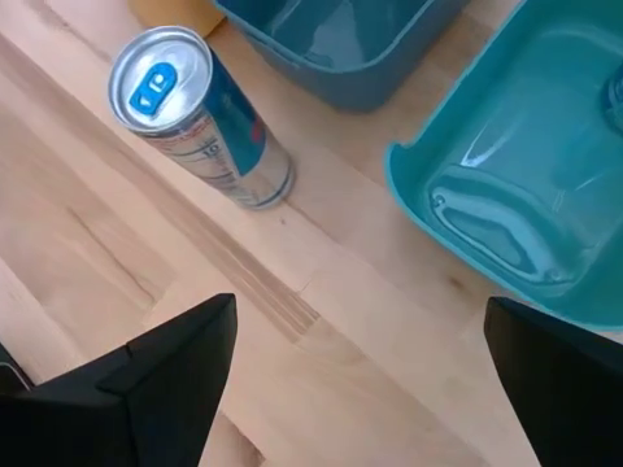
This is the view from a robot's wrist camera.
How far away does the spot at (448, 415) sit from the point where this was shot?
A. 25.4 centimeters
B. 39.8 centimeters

A.

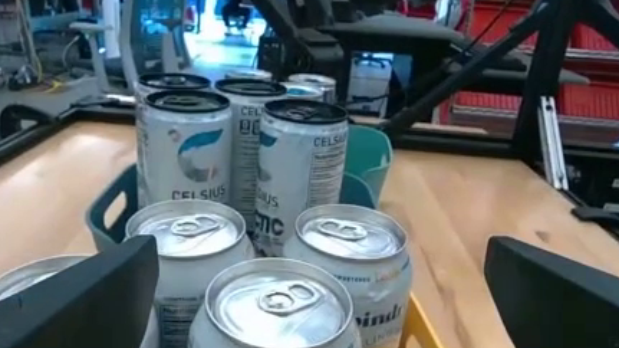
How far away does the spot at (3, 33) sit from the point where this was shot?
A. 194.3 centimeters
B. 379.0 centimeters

B.

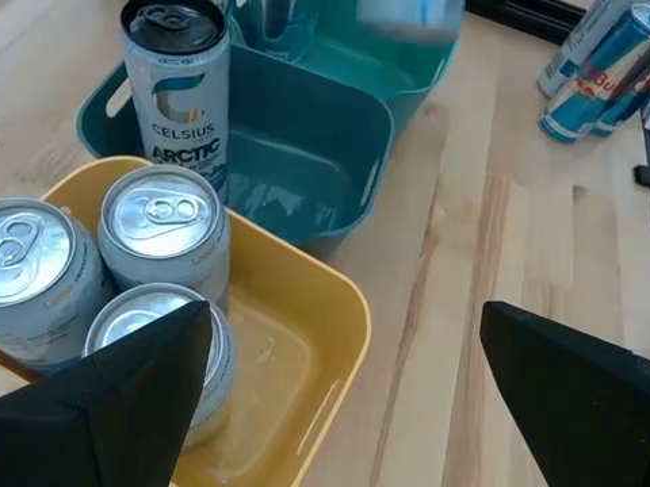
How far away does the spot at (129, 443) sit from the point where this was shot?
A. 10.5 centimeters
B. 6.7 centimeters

B.

